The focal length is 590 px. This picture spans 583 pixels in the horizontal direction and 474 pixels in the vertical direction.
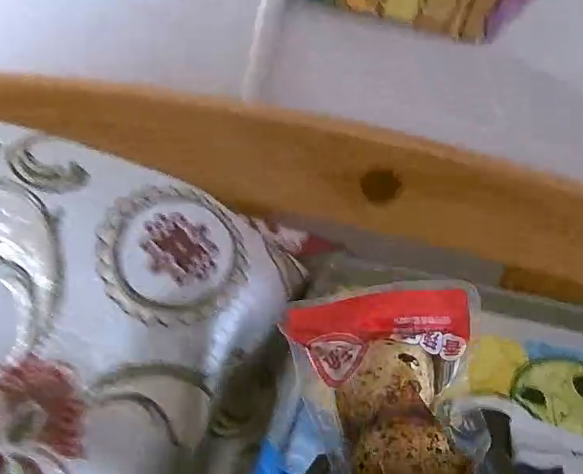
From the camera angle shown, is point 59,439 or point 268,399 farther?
point 268,399

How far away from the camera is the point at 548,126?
0.35 metres

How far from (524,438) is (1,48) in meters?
0.45

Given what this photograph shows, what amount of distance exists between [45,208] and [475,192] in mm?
217

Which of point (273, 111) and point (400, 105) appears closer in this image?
point (273, 111)

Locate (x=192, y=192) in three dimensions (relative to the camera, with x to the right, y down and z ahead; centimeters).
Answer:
(-4.9, -2.2, 28.2)

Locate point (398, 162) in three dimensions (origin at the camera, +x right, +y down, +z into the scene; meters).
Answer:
(0.057, -0.041, 0.310)

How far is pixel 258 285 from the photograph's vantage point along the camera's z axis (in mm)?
269

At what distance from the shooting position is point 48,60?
39.4 centimetres

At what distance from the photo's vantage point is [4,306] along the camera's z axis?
19.4 centimetres

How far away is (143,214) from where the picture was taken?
0.25 m

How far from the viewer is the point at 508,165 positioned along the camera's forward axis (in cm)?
30.6

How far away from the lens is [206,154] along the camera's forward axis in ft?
1.06

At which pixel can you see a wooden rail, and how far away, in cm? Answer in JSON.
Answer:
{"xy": [485, 190], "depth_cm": 30.6}

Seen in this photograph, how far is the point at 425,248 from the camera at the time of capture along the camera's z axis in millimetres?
321

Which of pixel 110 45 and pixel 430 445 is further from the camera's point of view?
pixel 110 45

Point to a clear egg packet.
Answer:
(398, 434)

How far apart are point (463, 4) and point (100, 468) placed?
323 millimetres

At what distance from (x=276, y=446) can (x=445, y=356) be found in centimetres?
8.6
